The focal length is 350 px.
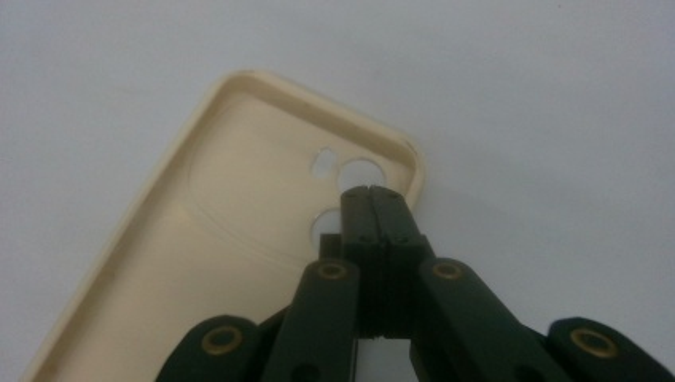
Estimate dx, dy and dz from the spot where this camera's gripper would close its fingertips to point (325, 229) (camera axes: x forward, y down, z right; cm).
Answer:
(0.6, 0.7, -1.3)

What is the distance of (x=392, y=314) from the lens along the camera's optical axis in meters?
0.070

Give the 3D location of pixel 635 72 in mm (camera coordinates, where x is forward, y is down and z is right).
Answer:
(135, -46, 118)

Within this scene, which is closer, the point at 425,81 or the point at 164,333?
the point at 164,333

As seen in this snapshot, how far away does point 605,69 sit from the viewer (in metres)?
0.136

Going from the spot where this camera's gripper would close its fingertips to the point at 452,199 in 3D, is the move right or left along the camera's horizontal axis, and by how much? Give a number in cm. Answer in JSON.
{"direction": "right", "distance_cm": 3.3}

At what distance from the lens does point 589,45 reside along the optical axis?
0.138 meters

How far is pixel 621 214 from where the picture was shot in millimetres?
122

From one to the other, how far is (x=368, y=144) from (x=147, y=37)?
10.1 centimetres

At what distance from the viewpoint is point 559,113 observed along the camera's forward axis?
0.131 metres

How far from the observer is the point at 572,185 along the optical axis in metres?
0.125

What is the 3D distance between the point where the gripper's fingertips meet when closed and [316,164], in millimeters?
28

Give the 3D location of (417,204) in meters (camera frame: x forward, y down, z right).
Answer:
(0.124, 0.005, 0.029)

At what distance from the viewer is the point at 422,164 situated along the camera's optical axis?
0.127 meters

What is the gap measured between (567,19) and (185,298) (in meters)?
0.183

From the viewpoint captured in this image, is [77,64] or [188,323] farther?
[77,64]

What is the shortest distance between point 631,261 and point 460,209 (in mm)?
60

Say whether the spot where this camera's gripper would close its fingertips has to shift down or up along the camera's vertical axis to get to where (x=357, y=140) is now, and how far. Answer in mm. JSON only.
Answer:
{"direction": "up", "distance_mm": 25}

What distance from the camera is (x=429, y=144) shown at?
12.9cm

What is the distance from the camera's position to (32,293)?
0.386 feet

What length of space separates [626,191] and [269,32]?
0.148m

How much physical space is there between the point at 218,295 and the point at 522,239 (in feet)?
0.349

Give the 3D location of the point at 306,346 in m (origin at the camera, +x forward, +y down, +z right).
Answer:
(0.048, 0.022, -0.004)

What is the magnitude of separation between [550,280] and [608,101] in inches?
2.94
